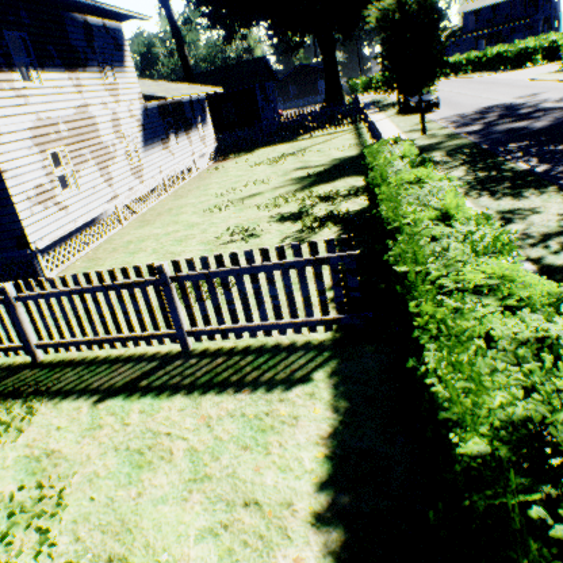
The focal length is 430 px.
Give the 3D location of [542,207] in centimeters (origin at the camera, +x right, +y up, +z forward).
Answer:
(556, 165, 994)

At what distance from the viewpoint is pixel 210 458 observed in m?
5.18

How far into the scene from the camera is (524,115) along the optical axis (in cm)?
2083

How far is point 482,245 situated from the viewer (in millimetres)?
4678

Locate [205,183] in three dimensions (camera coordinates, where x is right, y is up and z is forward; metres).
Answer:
(-4.10, 5.22, 22.14)

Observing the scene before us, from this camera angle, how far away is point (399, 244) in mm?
5792

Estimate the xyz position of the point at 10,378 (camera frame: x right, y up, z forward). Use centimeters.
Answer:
(-498, -176, 760)

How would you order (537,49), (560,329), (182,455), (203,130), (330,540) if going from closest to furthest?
1. (560,329)
2. (330,540)
3. (182,455)
4. (203,130)
5. (537,49)

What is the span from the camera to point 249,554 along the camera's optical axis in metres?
4.11

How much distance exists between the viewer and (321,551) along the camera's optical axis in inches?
159

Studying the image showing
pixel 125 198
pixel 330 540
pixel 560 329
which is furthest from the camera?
pixel 125 198

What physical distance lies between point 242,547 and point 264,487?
635mm

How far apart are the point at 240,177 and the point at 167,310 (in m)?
15.4

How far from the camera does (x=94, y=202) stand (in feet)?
48.3

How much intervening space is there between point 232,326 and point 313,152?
18908 mm

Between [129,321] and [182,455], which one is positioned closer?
[182,455]

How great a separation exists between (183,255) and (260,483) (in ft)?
27.2

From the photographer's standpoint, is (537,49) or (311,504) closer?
(311,504)

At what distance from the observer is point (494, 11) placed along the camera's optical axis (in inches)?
2534

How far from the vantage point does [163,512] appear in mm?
4624

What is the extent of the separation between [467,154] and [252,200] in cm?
778

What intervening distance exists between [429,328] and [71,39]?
16270mm

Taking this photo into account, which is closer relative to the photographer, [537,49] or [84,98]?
[84,98]
